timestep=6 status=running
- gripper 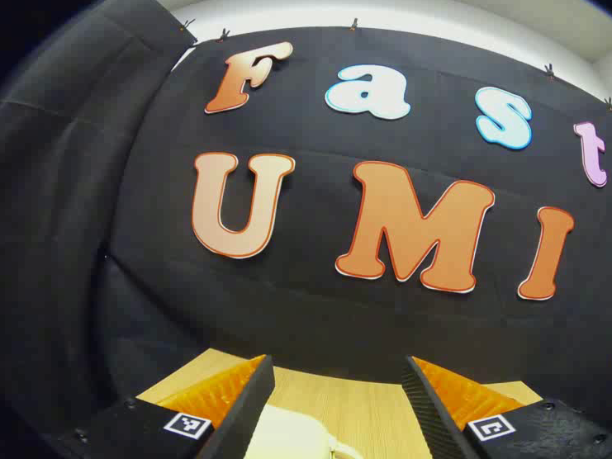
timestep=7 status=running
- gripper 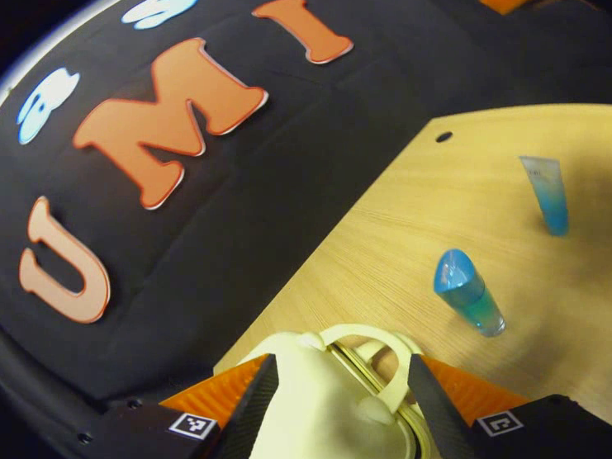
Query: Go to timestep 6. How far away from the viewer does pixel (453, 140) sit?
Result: Roughly 52.8 cm.
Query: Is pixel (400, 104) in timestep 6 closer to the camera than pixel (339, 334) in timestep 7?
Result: No.
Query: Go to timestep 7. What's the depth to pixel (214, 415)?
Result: Roughly 7.1 cm.
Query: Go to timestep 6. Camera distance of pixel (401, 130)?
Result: Roughly 56.0 cm.
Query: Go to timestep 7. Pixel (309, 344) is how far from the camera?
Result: Roughly 28.0 cm.
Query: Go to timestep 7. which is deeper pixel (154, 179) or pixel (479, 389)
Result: Pixel (154, 179).
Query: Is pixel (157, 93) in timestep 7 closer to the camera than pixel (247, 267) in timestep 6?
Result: Yes.
